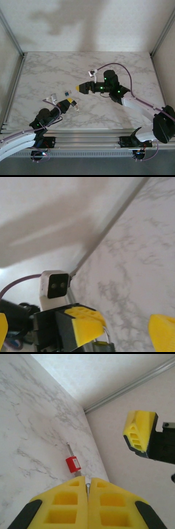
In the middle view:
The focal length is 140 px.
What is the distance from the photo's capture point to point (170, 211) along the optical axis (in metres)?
0.425

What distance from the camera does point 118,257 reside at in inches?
19.42

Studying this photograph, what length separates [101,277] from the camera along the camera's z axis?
0.509 metres

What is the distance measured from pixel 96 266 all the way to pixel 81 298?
0.137 m

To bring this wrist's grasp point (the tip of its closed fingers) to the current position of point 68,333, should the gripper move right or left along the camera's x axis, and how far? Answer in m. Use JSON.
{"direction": "left", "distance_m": 0.019}

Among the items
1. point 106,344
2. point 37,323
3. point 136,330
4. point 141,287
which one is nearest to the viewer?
point 106,344

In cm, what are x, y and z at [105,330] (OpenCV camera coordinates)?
(2.3, 8.2, 17.9)

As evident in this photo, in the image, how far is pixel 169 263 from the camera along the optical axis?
1.147 feet

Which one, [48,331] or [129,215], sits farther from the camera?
[129,215]

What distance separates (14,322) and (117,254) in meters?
0.378

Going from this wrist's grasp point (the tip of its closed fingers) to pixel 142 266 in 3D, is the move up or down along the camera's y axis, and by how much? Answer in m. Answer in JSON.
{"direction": "up", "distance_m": 0.031}

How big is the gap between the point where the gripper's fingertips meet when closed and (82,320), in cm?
9.6

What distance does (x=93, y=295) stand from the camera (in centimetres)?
49.4

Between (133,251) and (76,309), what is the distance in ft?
1.000

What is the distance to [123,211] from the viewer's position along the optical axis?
622 millimetres

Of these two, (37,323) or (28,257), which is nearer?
(37,323)

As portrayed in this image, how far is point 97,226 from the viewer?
676mm

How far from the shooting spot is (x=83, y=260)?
2.384 ft

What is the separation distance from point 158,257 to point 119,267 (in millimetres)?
118

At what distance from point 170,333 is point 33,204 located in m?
0.592

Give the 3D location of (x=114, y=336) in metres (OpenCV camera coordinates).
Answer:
(0.066, 0.179, 0.360)

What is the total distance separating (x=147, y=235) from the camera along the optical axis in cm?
44.6

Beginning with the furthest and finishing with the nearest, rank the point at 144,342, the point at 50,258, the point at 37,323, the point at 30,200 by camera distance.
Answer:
the point at 50,258 > the point at 30,200 > the point at 144,342 > the point at 37,323

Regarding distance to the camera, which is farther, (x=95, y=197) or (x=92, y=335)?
(x=95, y=197)

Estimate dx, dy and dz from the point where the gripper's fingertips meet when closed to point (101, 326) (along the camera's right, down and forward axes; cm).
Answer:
(2.4, 4.2, 8.8)

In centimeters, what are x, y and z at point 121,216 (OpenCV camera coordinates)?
(13.9, -19.9, 60.8)

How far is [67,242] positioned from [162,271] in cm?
42.4
